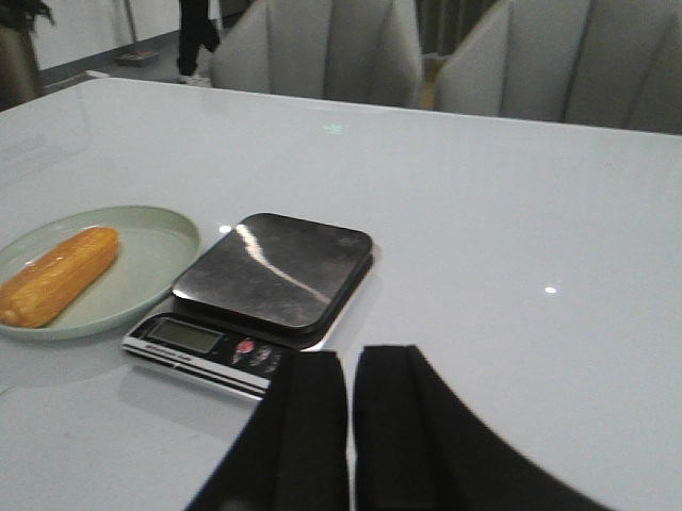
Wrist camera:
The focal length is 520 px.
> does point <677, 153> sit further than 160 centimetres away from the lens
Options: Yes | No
No
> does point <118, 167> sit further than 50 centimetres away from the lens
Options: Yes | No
Yes
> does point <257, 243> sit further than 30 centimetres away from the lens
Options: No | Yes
Yes
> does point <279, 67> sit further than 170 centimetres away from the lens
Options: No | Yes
No
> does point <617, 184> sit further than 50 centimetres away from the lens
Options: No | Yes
Yes
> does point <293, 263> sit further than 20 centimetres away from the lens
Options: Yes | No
Yes
